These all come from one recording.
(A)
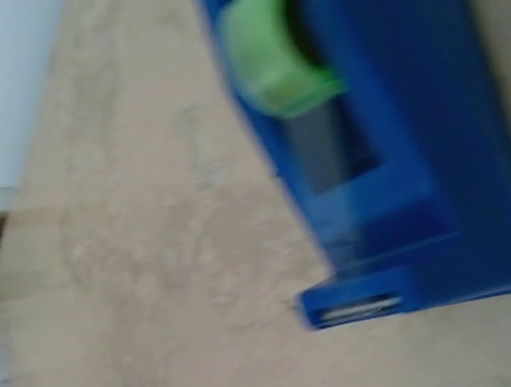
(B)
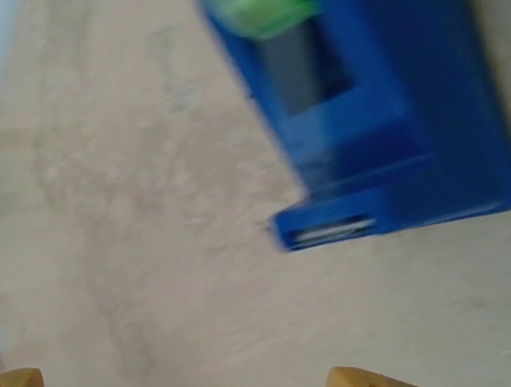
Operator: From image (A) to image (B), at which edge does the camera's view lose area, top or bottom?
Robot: Top.
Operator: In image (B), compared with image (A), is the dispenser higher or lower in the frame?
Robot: Higher.
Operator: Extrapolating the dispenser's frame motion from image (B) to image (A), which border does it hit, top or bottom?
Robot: Bottom.
